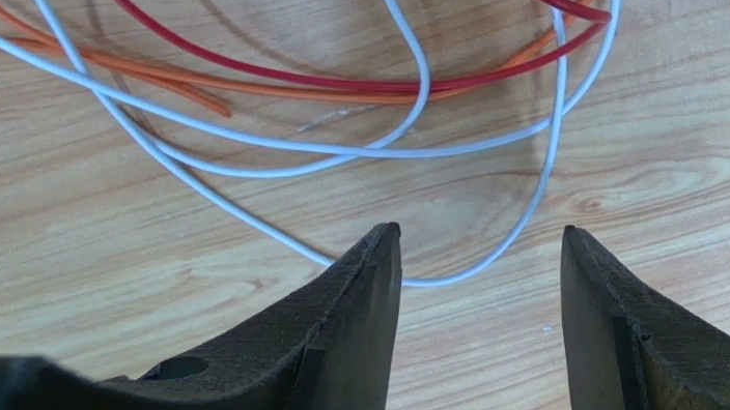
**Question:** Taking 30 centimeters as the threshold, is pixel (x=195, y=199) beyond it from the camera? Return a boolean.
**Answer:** False

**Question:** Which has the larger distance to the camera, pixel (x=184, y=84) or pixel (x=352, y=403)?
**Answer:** Pixel (x=184, y=84).

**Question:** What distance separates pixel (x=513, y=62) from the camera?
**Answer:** About 14.2 centimeters.

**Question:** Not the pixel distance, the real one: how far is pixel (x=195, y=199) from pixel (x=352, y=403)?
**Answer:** About 8.9 centimeters.

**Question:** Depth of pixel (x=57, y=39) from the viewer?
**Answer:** About 15.3 centimeters.

